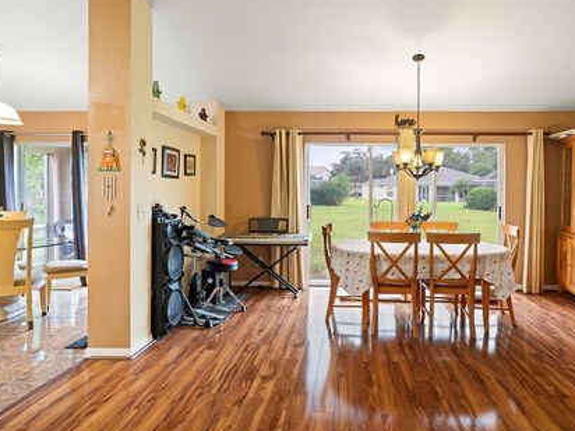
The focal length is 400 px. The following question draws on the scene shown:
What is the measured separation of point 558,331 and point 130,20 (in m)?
4.34

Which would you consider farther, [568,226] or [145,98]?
[568,226]

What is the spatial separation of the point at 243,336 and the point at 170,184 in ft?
5.75

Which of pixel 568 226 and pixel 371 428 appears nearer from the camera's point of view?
pixel 371 428

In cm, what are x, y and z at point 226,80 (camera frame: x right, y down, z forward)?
(-65, -150, 444)

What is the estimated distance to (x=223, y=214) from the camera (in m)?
5.35

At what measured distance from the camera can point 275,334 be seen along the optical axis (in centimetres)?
359

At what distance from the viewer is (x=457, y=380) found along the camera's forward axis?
2.61m

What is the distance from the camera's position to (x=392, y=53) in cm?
373

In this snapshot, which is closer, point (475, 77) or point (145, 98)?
point (145, 98)

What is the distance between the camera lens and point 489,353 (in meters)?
3.01

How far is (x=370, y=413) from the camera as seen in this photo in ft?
7.46

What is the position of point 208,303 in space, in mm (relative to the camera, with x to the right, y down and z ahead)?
(-803, 915, 4476)

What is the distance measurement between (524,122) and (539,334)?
2776 mm

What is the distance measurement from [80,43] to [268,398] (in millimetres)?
3543

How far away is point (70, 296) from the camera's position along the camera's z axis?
4969 millimetres

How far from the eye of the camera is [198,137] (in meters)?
5.03

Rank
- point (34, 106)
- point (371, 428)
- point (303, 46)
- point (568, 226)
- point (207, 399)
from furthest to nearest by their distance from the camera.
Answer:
point (34, 106) → point (568, 226) → point (303, 46) → point (207, 399) → point (371, 428)

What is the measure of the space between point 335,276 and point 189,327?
1387mm

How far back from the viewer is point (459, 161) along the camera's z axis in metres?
5.04

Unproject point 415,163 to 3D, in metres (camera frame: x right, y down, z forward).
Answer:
(1.14, -0.46, 3.43)

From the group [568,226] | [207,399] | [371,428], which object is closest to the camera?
[371,428]

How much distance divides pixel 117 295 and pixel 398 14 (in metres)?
3.06
